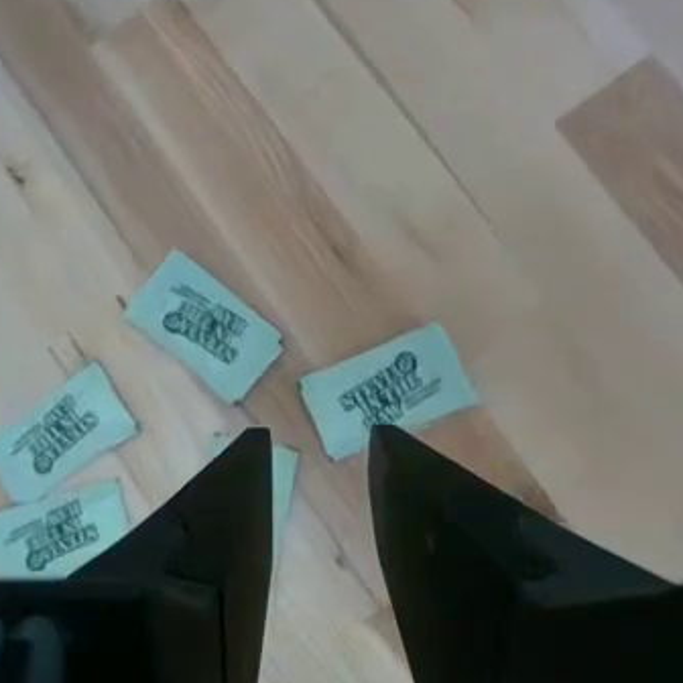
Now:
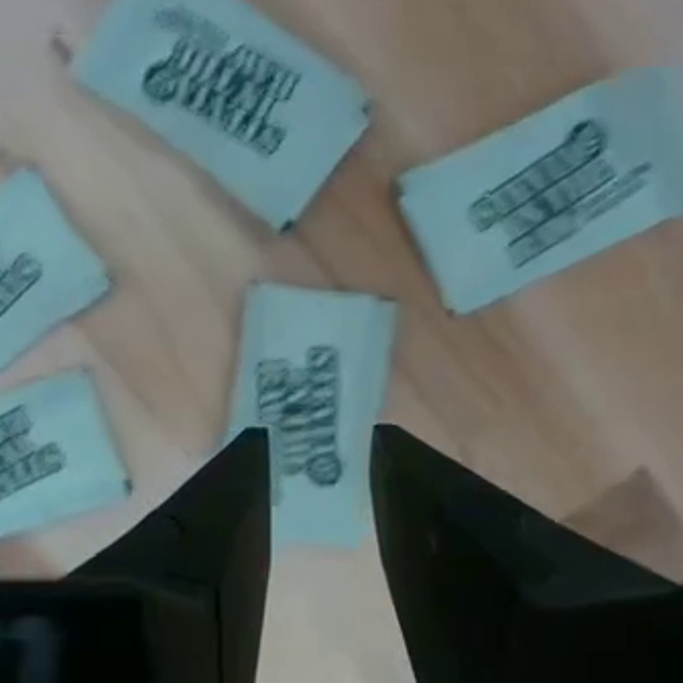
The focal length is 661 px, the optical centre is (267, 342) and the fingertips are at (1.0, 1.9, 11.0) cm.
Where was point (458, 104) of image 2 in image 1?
[334, 341]
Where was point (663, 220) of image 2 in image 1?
[452, 411]
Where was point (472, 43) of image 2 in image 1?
[341, 309]
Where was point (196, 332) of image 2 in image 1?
[182, 461]
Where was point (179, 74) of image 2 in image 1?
[182, 318]
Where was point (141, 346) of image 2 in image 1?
[150, 468]
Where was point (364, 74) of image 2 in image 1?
[282, 323]
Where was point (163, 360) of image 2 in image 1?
[162, 477]
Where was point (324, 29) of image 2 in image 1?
[261, 298]
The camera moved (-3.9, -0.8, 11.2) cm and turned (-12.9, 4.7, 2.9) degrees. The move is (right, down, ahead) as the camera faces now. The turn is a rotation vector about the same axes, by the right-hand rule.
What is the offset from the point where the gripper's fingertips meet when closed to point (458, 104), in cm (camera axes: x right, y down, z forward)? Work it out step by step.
In image 1: (334, 341)
Lens distortion: small
Corrected for the turn = (334, 341) rotated by (12.9, -4.7, -2.9) degrees = (276, 188)
Shift in x = 276 - 458 = -182 px
Pixels from centre = 276 - 267 = 9 px
Depth = (focal length · move right - pixels from centre · move ahead) / shift = (661 · (-3.9) - 9 · 11.2) / (-182) = (-2577.9 - 100.8) / (-182) = -2678.7 / (-182) = 14.7 cm
Right of the camera = (x - centre x) · depth / focal length = (458 - 267) · 14.7 / 661 = 4.2 cm
Down from the camera = (y - centre y) · depth / focal length = (104 - 342) · 14.7 / 661 = -5.3 cm
Offset = (right, down, depth) - fingertips = (4.2, -5.3, 14.7) - (1.0, 1.9, 11.0) = (3.2, -7.2, 3.7) cm
Would closing now pinch that exact spot? no
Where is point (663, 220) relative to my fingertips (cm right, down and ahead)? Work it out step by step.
In image 1: (452, 411)
Lens distortion: small
Corrected for the turn = (452, 411) rotated by (12.9, -4.7, -2.9) degrees = (394, 254)
Shift in x = 394 - 663 = -269 px
Pixels from centre = 394 - 267 = 127 px
Depth = (focal length · move right - pixels from centre · move ahead) / shift = (661 · (-3.9) - 127 · 11.2) / (-269) = (-2577.9 - 1422.4) / (-269) = -4000.3 / (-269) = 14.9 cm
Right of the camera = (x - centre x) · depth / focal length = (663 - 267) · 14.9 / 661 = 8.9 cm
Down from the camera = (y - centre y) · depth / focal length = (220 - 342) · 14.9 / 661 = -2.8 cm
Offset = (right, down, depth) - fingertips = (8.9, -2.8, 14.9) - (1.0, 1.9, 11.0) = (7.9, -4.7, 3.9) cm
Would closing now pinch that exact spot? no
